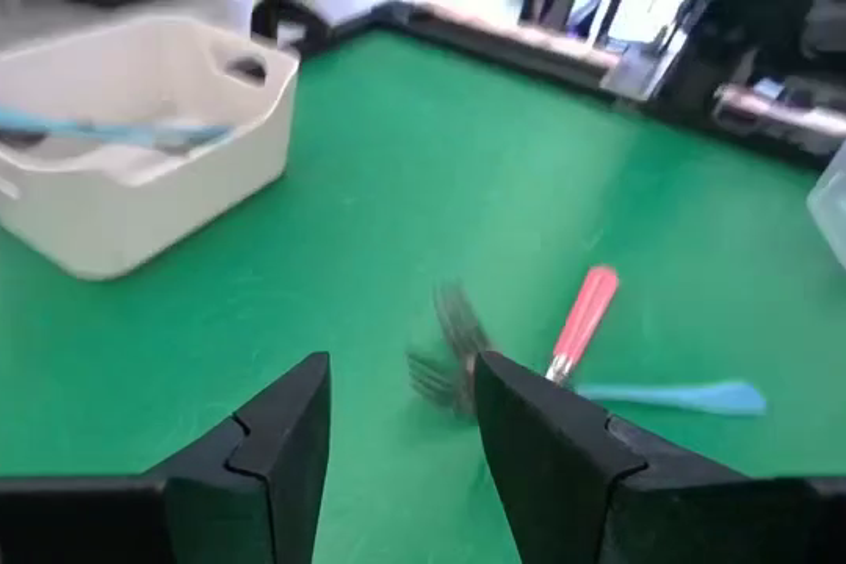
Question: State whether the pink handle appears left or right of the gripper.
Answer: right

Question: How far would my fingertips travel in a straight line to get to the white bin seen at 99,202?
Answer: 216 millimeters

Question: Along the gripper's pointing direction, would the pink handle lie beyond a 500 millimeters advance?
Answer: no

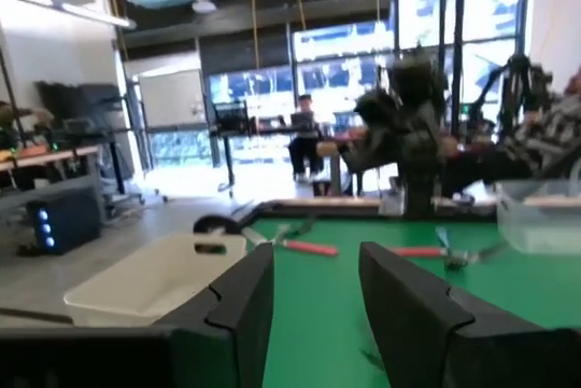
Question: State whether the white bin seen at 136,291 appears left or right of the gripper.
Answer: left

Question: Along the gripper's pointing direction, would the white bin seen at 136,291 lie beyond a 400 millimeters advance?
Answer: no

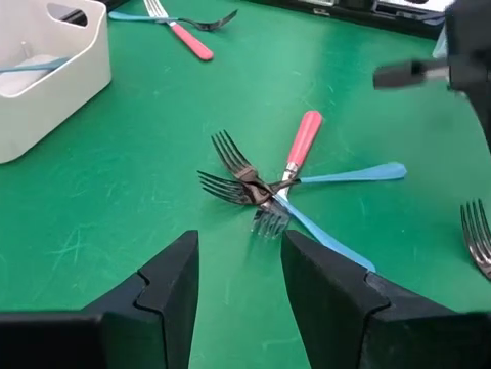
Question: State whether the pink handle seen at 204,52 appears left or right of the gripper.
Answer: left

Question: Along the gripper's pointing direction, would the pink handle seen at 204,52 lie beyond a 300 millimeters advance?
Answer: yes

